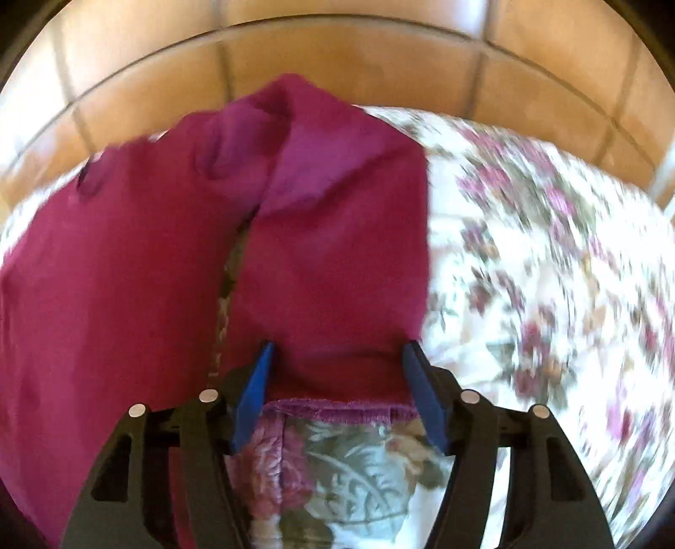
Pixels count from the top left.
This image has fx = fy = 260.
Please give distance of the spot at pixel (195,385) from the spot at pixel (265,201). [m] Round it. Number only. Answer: 0.11
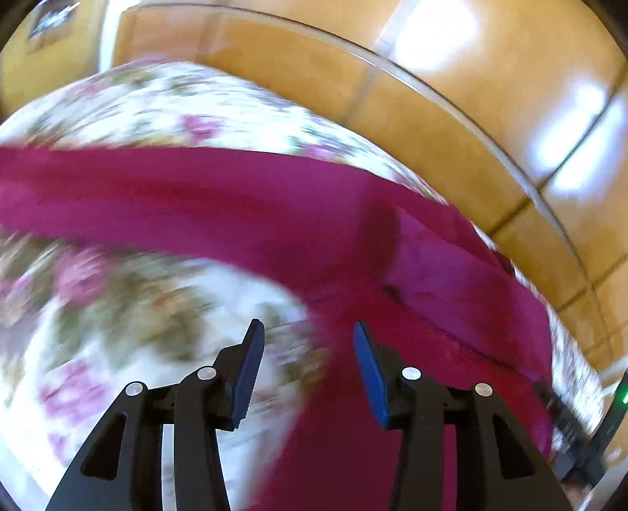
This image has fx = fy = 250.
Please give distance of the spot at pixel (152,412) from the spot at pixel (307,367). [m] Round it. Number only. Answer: 0.09
